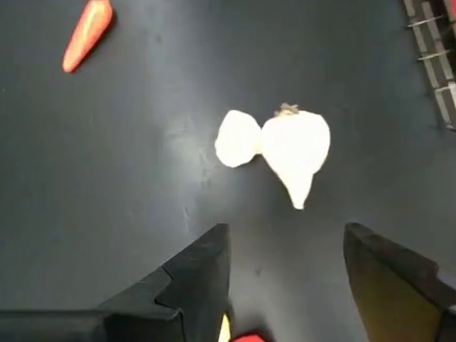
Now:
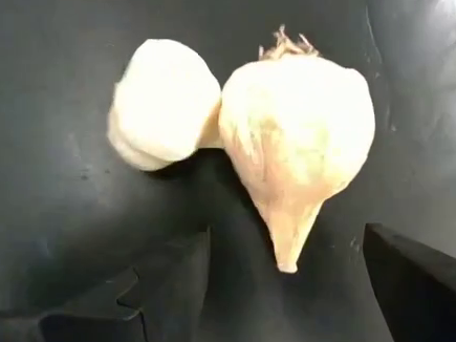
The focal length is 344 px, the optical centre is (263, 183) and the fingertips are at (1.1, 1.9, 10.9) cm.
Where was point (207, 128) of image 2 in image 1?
[256, 146]
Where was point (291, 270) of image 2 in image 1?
[300, 207]
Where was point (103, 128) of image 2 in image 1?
[213, 149]
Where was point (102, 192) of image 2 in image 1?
[214, 176]
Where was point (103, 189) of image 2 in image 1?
[214, 174]
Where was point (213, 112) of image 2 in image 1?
[258, 141]
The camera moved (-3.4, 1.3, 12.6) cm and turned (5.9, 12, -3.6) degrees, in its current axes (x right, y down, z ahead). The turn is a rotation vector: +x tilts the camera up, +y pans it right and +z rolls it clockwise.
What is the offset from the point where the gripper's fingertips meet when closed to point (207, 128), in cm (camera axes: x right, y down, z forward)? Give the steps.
Same point in image 1: (256, 146)
Lens distortion: small
With the camera's turn undone = (256, 146) rotated by (-5.9, -12, 3.6) degrees = (184, 178)
Disparity in y = 178 - 128 = 50 px
Pixels from centre = 178 - 183 = -5 px
Depth = (focal length * move down - pixels from centre * move ahead) / disparity = (344 * 1.3 - (-5) * 12.6) / 50 = (447.2 - (-63)) / 50 = 510.2 / 50 = 10.2 cm
Right of the camera = (x - centre x) * depth / focal length = (207 - 263) * 10.2 / 344 = -1.7 cm
Down from the camera = (y - centre y) * depth / focal length = (128 - 183) * 10.2 / 344 = -1.6 cm
Offset = (right, down, depth) - fingertips = (-1.7, -1.6, 10.2) - (1.1, 1.9, 10.9) = (-2.8, -3.5, -0.7) cm
Between the fingers? no
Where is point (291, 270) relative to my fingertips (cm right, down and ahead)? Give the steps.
Same point in image 1: (300, 207)
Lens distortion: small
With the camera's turn undone = (300, 207) rotated by (-5.9, -12, 3.6) degrees = (225, 243)
Disparity in x = 225 - 291 = -66 px
Pixels from centre = 225 - 263 = -38 px
Depth = (focal length * move right - pixels from centre * move ahead) / disparity = (344 * (-3.4) - (-38) * 12.6) / (-66) = (-1169.6 - (-478.8)) / (-66) = -690.8 / (-66) = 10.5 cm
Right of the camera = (x - centre x) * depth / focal length = (291 - 263) * 10.5 / 344 = 0.9 cm
Down from the camera = (y - centre y) * depth / focal length = (270 - 183) * 10.5 / 344 = 2.7 cm
Offset = (right, down, depth) - fingertips = (0.9, 2.7, 10.5) - (1.1, 1.9, 10.9) = (-0.2, 0.8, -0.4) cm
Between the fingers? yes
